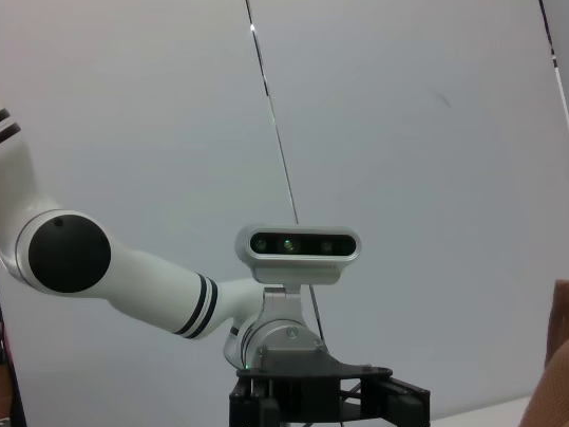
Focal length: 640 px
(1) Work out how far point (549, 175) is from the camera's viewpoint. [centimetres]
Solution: 90.9 cm
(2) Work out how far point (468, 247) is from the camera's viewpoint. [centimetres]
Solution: 89.0 cm
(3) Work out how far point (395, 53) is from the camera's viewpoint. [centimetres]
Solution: 89.6 cm
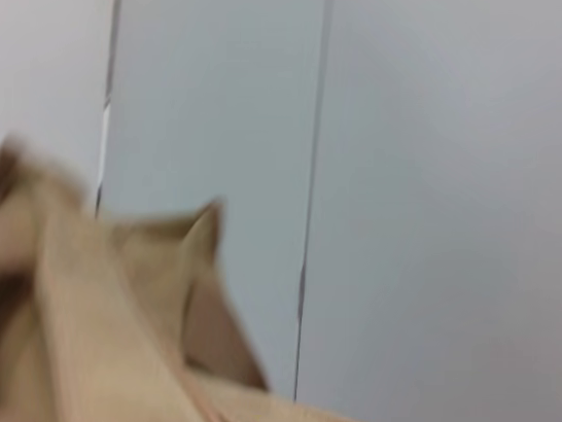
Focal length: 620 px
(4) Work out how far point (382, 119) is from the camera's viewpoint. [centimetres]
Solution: 56.0 cm
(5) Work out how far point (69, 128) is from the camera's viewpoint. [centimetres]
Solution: 86.3 cm
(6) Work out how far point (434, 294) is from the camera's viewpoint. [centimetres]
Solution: 51.1 cm
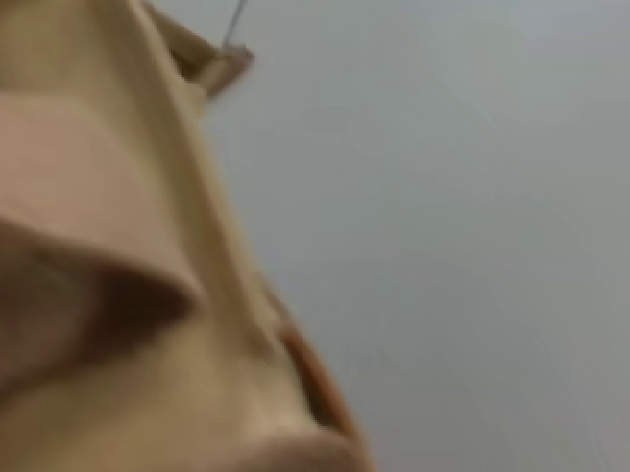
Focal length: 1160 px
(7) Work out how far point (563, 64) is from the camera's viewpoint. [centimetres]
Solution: 59.2 cm
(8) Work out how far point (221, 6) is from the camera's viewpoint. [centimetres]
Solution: 69.4 cm
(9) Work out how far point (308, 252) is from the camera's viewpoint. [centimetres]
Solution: 63.1 cm
